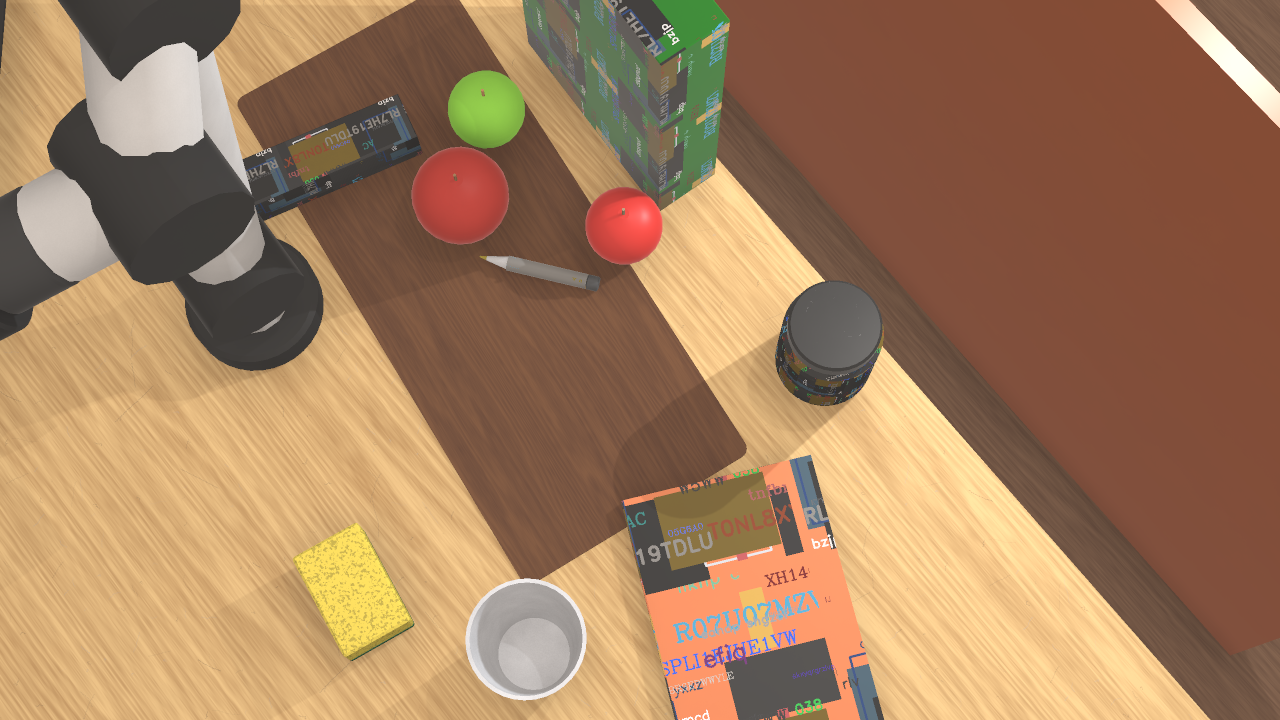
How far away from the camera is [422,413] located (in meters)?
1.495

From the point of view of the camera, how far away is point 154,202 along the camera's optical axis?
101.4 centimetres

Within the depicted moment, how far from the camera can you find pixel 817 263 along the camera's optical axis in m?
2.399

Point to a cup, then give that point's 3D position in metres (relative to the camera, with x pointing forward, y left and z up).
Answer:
(526,639), at (1.443, 0.089, -0.220)

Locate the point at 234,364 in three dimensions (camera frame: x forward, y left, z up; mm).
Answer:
(1490, 329, -4)

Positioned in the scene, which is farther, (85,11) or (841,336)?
(841,336)

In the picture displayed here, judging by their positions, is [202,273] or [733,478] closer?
[202,273]

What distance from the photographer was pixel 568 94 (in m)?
1.567

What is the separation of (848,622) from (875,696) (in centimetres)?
6.0

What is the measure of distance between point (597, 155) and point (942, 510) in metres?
0.413

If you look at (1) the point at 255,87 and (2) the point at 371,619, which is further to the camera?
(1) the point at 255,87

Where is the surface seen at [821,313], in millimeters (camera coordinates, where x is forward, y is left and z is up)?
(1408, -139, 36)

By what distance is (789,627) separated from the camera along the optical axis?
143.8cm

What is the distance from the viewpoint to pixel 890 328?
93.53 inches

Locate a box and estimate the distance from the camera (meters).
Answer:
(331, 157), 1.512 meters

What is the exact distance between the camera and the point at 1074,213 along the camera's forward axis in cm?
180.4

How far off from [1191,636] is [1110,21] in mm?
1028

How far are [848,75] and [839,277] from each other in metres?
0.393

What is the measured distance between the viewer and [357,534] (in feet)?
4.708
